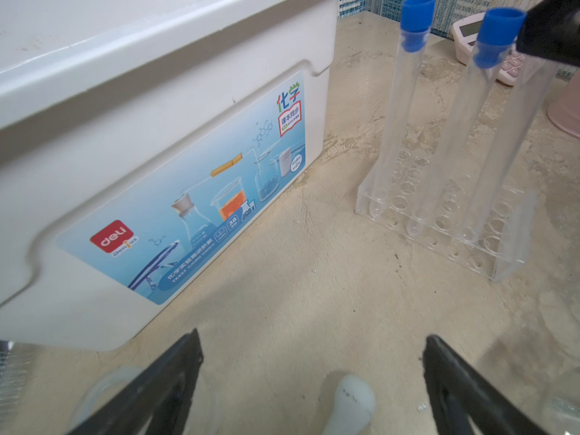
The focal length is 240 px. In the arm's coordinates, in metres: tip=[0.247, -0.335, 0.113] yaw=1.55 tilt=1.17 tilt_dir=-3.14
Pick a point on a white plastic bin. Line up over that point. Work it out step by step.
White plastic bin: at (137, 100)
Spot straight below the gripper: (316, 386)
Gap right in the picture ≈ -0.072 m
Gap up in the picture ≈ 0.083 m
Picture right, in the arm's axes = (cos(yaw), sin(yaw)) = (cos(1.55), sin(1.55)) = (0.021, 1.000)
Picture up, in the arm's axes = (-sin(yaw), cos(yaw)) = (-1.000, 0.021)
Move = gap right × picture right + gap up × picture up = -0.072 × (0.021, 1.000) + 0.083 × (-1.000, 0.021) = (-0.085, -0.070) m
Goal = tip + move = (0.247, -0.335) + (-0.085, -0.070) = (0.162, -0.405) m
Distance to move = √((-0.085)² + (-0.070)²) = 0.110 m
Lined up already (within 0.02 m)? 0.110 ≥ 0.02, so no
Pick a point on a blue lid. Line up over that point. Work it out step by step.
Blue lid: at (417, 21)
Spot straight below the gripper: (316, 386)
Gap right in the picture ≈ 0.055 m
Gap up in the picture ≈ 0.111 m
Picture right, in the arm's axes = (cos(yaw), sin(yaw)) = (cos(1.55), sin(1.55)) = (0.021, 1.000)
Picture up, in the arm's axes = (-sin(yaw), cos(yaw)) = (-1.000, 0.021)
Move = gap right × picture right + gap up × picture up = 0.055 × (0.021, 1.000) + 0.111 × (-1.000, 0.021) = (-0.110, 0.057) m
Goal = tip + move = (0.247, -0.335) + (-0.110, 0.057) = (0.137, -0.278) m
Distance to move = √((-0.110)² + 0.057²) = 0.124 m
Lined up already (within 0.02 m)? 0.124 ≥ 0.02, so no
